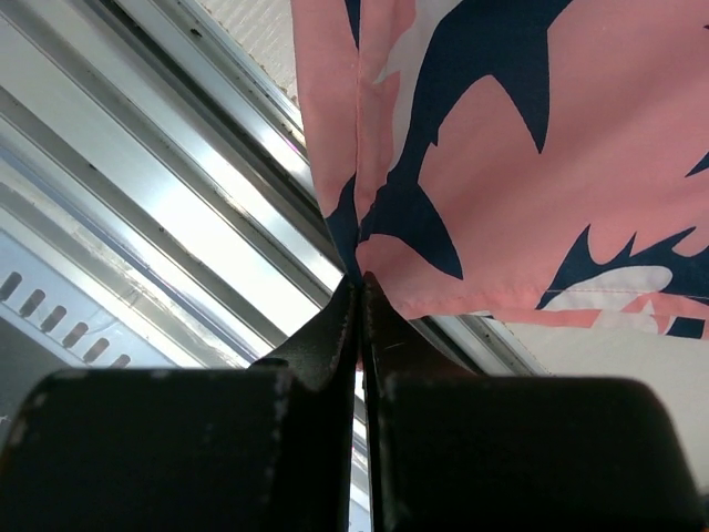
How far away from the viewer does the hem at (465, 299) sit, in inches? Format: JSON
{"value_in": 8.2}
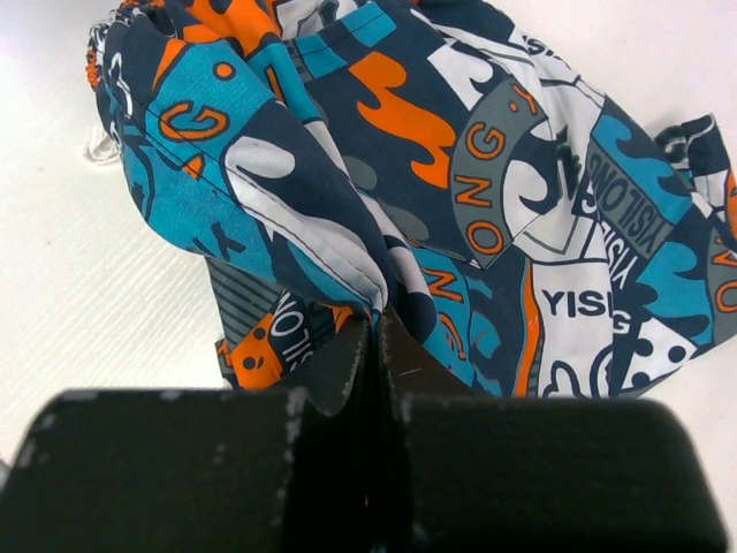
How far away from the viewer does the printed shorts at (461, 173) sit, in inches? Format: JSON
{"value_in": 10.3}
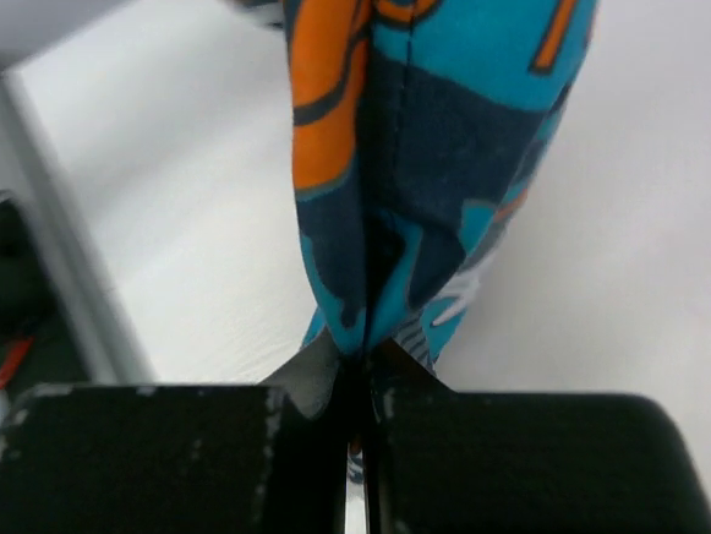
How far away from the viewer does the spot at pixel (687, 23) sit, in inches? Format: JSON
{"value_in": 16.1}
